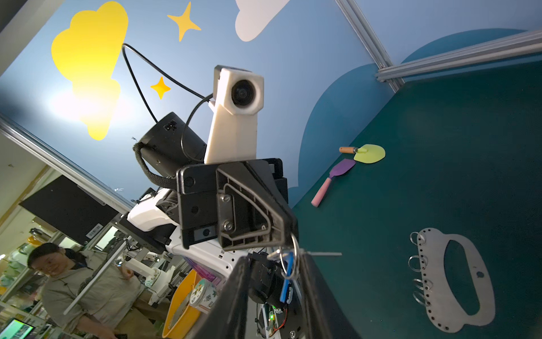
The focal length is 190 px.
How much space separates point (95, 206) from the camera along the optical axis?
29.41 inches

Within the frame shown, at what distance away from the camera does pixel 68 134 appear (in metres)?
0.61

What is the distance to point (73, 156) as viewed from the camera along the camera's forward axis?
0.63 m

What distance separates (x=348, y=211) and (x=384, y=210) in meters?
0.10

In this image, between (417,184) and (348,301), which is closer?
(348,301)

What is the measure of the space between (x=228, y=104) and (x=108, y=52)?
68.9 centimetres

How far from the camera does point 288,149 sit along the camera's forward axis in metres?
0.76

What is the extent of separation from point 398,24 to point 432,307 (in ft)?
2.32

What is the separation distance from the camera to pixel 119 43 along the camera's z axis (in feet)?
1.85

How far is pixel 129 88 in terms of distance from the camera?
1.972ft

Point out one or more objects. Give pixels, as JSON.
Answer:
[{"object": "ring", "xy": [291, 258]}, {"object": "tag", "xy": [285, 283]}, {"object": "keyring", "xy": [423, 262]}]

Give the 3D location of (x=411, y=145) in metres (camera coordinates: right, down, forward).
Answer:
(0.387, -0.064, 0.520)

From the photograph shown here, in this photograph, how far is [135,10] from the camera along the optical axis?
547mm

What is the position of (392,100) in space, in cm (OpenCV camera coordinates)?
(46.3, -24.6, 70.9)

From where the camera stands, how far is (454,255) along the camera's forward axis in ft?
1.07

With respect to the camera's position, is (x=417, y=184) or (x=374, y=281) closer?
(x=374, y=281)

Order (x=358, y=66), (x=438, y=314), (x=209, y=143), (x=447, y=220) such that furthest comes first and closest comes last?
(x=358, y=66), (x=447, y=220), (x=438, y=314), (x=209, y=143)

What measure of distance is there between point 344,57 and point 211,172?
0.75 meters
